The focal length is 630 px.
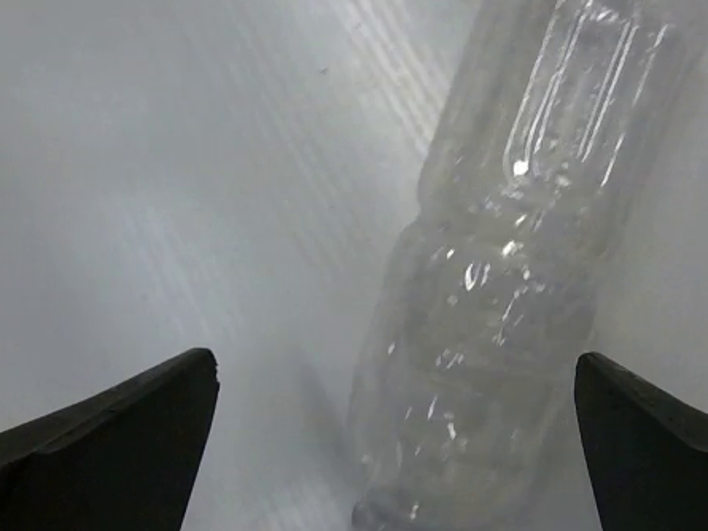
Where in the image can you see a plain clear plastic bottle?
(530, 242)

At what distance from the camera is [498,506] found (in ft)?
0.711

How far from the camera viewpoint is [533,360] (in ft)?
0.696

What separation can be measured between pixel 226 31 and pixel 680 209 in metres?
0.170

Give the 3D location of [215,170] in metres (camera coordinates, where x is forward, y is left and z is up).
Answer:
(0.231, 0.049, 0.034)

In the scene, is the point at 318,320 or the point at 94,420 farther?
the point at 318,320

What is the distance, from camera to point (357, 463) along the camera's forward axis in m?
0.226

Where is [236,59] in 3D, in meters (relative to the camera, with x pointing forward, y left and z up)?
(0.228, 0.041, 0.073)

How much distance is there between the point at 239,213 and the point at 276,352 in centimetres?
5.2

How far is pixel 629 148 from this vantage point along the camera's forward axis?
0.204 m

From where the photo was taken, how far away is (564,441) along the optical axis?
0.212 meters

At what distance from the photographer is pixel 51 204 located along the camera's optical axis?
243 millimetres

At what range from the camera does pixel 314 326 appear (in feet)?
0.744

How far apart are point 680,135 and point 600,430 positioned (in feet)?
0.412

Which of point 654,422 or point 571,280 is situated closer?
point 654,422

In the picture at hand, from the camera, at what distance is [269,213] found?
22.8 centimetres

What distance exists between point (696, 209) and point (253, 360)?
164 millimetres

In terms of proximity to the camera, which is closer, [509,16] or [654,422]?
[654,422]
